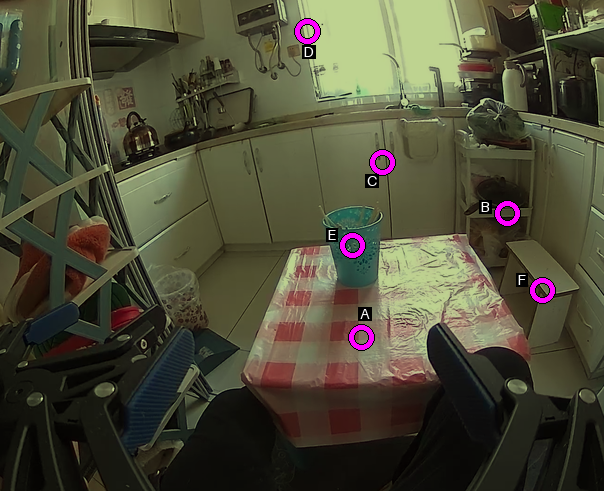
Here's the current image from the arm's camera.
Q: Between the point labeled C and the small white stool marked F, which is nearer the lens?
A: In the depth comparison of the small white stool marked F and the point labeled C, the closer one is the small white stool marked F.
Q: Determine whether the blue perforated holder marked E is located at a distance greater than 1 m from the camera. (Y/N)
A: N
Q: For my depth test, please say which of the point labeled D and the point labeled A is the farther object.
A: For the point labeled D versus the point labeled A, the deeper object is the point labeled D.
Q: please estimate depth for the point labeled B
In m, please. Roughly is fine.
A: Along the camera's viewing axis, the point labeled B is 1.08 m out.
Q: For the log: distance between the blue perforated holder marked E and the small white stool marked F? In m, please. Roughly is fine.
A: The direct distance between the blue perforated holder marked E and the small white stool marked F works out to 0.69 m.
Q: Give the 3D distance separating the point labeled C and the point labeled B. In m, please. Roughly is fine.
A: From the point labeled C to the point labeled B it is 0.69 m.
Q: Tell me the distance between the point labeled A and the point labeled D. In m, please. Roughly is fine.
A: A straight line from the point labeled A to the point labeled D would be 2.01 m long.
